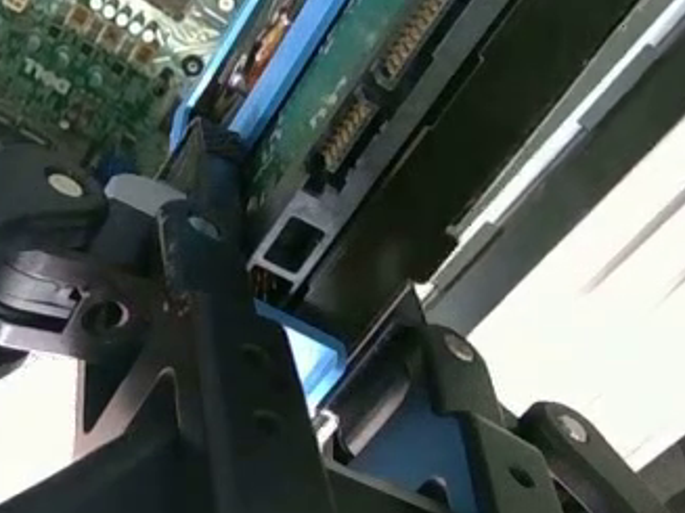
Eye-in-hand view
> At what distance from the camera does the surface at 376,32 appear?
12.3 cm.
> Estimate the distance that separates the surface at 300,84 and the surface at 315,202.
2.9 cm.
> Report the depth value at the surface at 417,13.
11.8 cm.
> Estimate the distance between the camera and the surface at 315,202.
12.8 cm.
> Looking at this photo, is the surface at 300,84 or the surface at 109,333 farther from where the picture was taken?
The surface at 300,84.
> distance from camera to the surface at 258,453?
7.6 cm.
